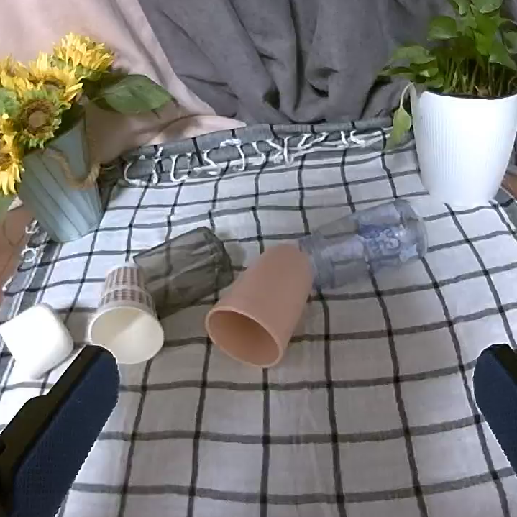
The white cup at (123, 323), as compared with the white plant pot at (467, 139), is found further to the left in the image.
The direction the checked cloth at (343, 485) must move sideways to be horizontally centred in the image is left.
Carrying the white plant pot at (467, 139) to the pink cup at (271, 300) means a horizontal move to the left in the frame.
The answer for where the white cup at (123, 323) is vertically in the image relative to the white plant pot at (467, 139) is down.
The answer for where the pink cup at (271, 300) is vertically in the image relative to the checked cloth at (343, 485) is up.
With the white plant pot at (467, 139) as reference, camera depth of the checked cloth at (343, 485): closer.
